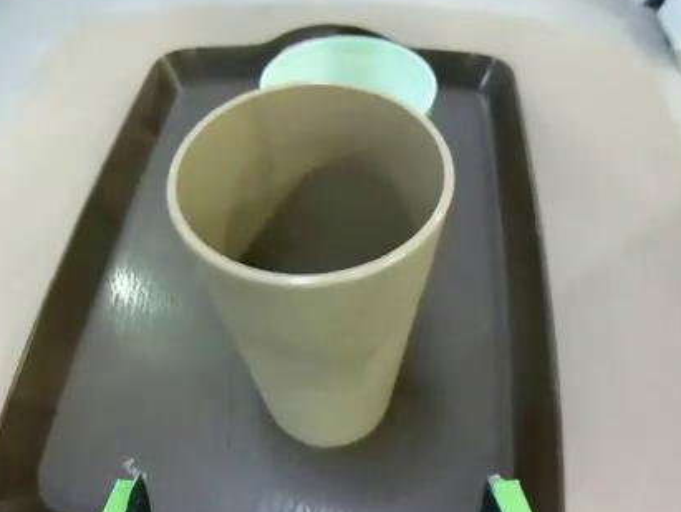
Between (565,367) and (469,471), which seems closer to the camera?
(469,471)

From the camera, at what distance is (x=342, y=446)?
0.959 ft

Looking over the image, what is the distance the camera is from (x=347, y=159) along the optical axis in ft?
0.765

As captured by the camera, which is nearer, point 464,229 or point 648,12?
point 464,229

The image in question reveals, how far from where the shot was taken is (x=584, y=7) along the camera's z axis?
2214 mm

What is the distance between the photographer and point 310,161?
236 millimetres

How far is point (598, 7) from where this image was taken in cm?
221.8

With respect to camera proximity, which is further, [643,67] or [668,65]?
[668,65]

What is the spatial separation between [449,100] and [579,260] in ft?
0.563

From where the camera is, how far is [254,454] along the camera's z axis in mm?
290

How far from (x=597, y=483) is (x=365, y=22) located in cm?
44.4

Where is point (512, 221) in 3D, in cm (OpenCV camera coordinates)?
(10.9, -2.3, 37.1)

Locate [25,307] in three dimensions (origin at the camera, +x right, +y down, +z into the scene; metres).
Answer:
(-0.204, 0.030, 0.352)

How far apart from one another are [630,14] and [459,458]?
251.1 cm

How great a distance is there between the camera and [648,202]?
0.397m

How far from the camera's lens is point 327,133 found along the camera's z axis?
0.738 ft

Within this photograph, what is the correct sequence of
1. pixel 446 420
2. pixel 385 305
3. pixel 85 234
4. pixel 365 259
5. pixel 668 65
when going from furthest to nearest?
pixel 668 65
pixel 85 234
pixel 446 420
pixel 365 259
pixel 385 305

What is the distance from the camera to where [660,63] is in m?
1.968

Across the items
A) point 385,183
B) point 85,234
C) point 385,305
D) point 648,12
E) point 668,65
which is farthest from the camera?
point 648,12

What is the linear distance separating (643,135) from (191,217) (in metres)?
0.399

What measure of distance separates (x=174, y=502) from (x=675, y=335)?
304 mm

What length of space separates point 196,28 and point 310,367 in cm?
45.4

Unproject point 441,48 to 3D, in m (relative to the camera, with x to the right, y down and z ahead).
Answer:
(0.091, -0.186, 0.514)
